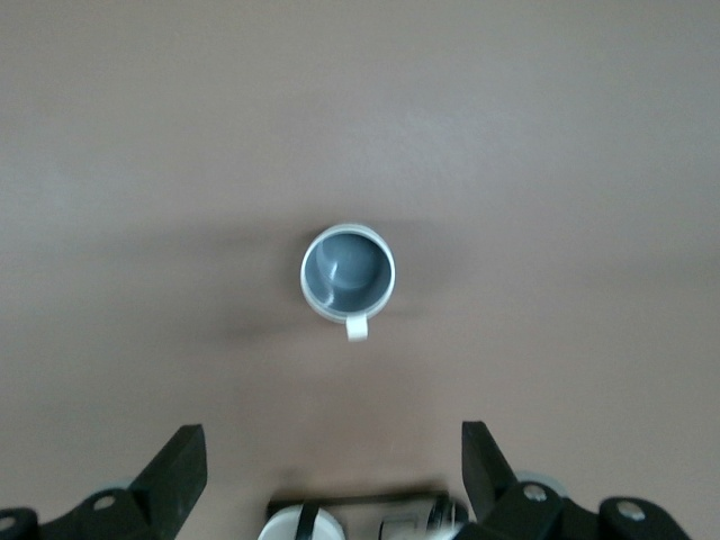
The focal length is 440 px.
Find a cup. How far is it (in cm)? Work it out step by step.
Location: (349, 263)
Edge pixels: (323, 316), (374, 230)
Apparent size = √((374 − 323)² + (316 − 230)²) = 100 px
Actual size ≈ 9.9 cm
Distance = focal length × actual size ÷ apparent size = 440 × 9.9 ÷ 100 = 43.6 cm
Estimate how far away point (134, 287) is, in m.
0.473
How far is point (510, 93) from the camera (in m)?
0.436
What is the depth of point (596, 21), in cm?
42.3
